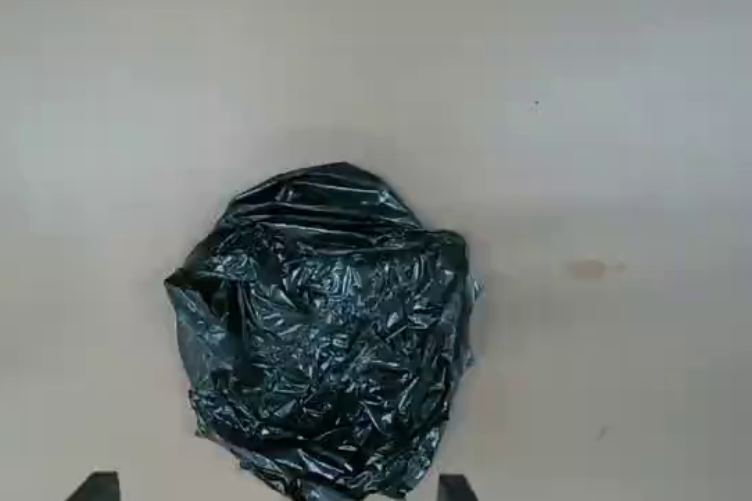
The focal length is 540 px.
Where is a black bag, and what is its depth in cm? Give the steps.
Position in the image: (325, 308)
Edge pixels: (201, 242), (445, 420)
Apparent size = sqrt((445 - 201)**2 + (420 - 242)**2) = 302 px
Physical size ~ 33.0 cm
Distance from the camera = focal length * physical size / apparent size = 540 * 33.0 / 302 = 59.0 cm
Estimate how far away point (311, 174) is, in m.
0.56
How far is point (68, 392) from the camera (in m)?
0.65
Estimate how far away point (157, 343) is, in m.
0.63
